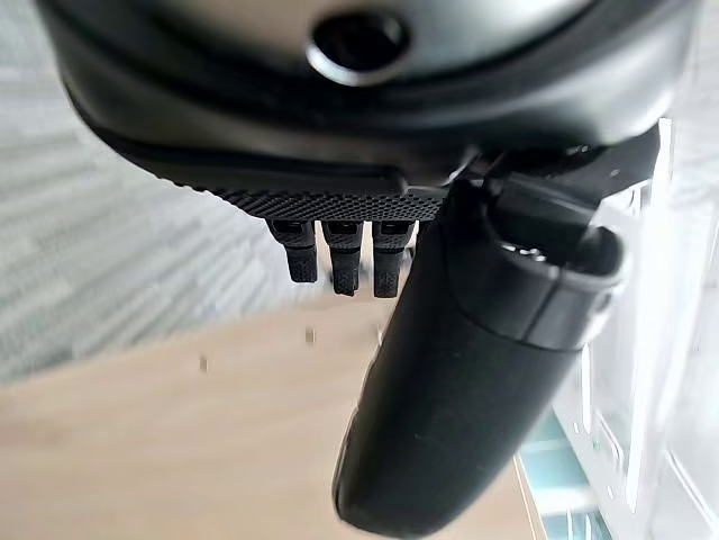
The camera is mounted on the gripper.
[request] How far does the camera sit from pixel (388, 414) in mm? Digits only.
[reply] 64
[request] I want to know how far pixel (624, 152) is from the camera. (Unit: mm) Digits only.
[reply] 55
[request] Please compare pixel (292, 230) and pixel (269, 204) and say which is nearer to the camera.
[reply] pixel (269, 204)
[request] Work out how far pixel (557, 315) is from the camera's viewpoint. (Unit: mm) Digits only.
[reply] 51
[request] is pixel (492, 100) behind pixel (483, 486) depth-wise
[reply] No
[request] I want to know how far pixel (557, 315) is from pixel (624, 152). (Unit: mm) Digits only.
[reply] 29
